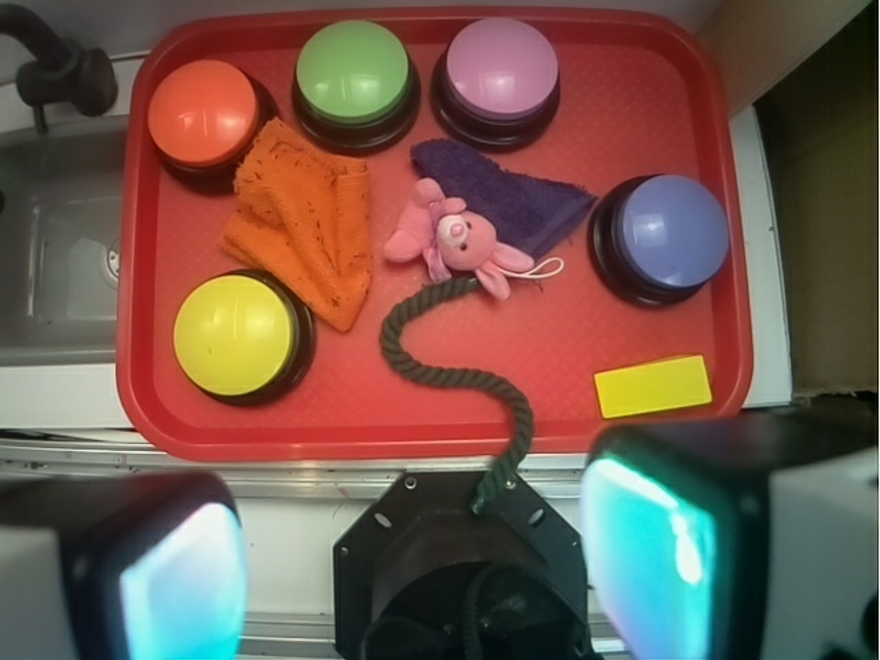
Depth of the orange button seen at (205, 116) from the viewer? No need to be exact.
Around 27 centimetres.

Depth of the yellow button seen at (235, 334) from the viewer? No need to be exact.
Around 26 centimetres.

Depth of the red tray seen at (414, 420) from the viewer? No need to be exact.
Around 29 centimetres.

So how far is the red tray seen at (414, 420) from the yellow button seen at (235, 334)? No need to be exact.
Approximately 12 centimetres.

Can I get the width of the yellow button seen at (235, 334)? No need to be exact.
That'd be about 7 centimetres.

